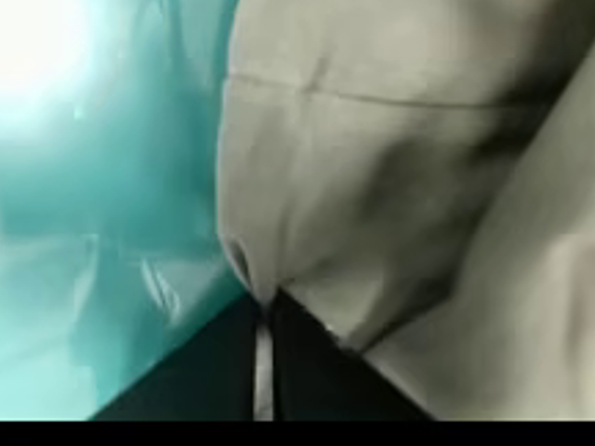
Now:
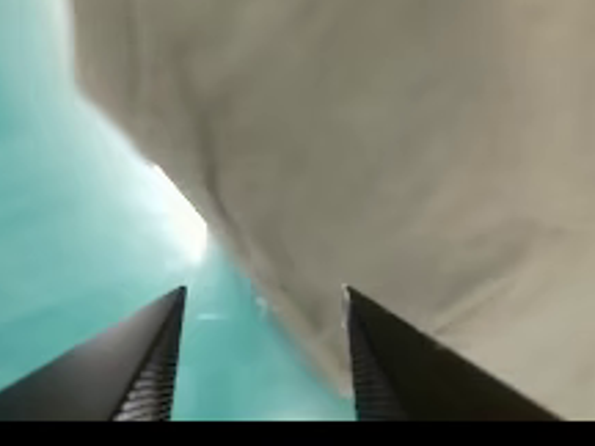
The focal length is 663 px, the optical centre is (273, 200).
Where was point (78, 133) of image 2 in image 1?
out of view
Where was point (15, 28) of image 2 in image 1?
out of view
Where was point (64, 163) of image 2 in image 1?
out of view
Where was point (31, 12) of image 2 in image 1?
out of view
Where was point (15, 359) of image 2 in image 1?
out of view
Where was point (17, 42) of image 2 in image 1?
out of view
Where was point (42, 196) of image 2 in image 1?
out of view
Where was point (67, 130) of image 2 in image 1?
out of view
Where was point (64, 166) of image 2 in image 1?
out of view
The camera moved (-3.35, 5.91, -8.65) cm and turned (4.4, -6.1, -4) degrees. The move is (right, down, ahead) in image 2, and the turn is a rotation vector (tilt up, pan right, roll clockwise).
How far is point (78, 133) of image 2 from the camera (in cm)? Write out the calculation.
In image 1: out of view, so can't triangulate
Estimated depth ≈ 26.4 cm
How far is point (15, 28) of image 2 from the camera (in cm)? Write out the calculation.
In image 1: out of view, so can't triangulate
Estimated depth ≈ 25.0 cm
